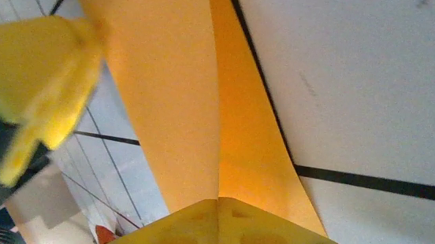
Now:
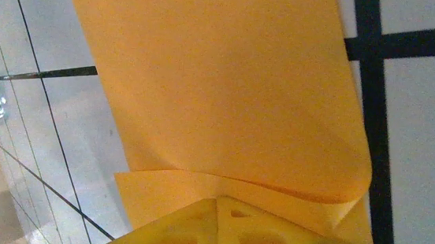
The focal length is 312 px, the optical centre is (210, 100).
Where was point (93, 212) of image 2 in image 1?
[106, 127]
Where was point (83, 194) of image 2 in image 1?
[97, 114]
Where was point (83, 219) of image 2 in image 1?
[103, 141]
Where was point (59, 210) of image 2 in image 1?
[89, 150]
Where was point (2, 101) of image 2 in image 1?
hidden
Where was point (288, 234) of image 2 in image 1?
on the gripper
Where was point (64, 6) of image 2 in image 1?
out of view
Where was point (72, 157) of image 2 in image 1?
hidden
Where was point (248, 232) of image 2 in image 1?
on the gripper
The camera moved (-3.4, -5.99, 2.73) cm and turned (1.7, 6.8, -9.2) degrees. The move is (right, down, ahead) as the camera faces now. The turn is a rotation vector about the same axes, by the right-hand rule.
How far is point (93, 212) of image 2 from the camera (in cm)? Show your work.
In image 1: (106, 127)
Lens distortion: small
Corrected for the turn = (106, 127) rotated by (-1.7, -6.8, 9.2) degrees = (59, 117)
Shift in y = 117 - 212 = -95 px
Pixels from centre = 117 - 100 = 17 px
Depth = (focal length * move down - pixels from centre * move ahead) / shift = (312 * (-5.99) - 17 * 2.73) / (-95) = (-1868.88 - 46.41) / (-95) = -1915.29 / (-95) = 20.2 cm
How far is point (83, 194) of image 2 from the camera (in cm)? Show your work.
In image 1: (97, 114)
Lens distortion: small
Corrected for the turn = (97, 114) rotated by (-1.7, -6.8, 9.2) degrees = (51, 102)
Shift in y = 102 - 194 = -92 px
Pixels from centre = 102 - 100 = 2 px
Depth = (focal length * move down - pixels from centre * move ahead) / shift = (312 * (-5.99) - 2 * 2.73) / (-92) = (-1868.88 - 5.46) / (-92) = -1874.34 / (-92) = 20.4 cm
